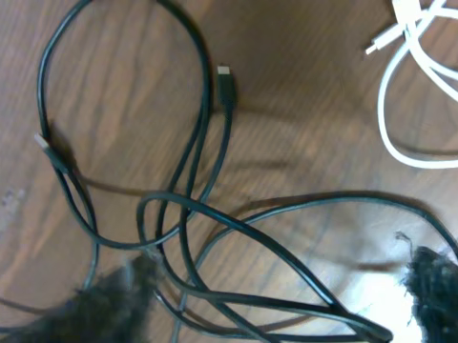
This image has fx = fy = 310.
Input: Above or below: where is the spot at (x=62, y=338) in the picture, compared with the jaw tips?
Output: below
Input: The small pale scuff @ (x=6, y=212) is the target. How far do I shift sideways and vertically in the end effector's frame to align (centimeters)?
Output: 23.6cm left / 7.4cm down
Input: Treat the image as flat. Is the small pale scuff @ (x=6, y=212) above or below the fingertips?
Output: above
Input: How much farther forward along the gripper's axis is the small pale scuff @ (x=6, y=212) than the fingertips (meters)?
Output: about 0.154m
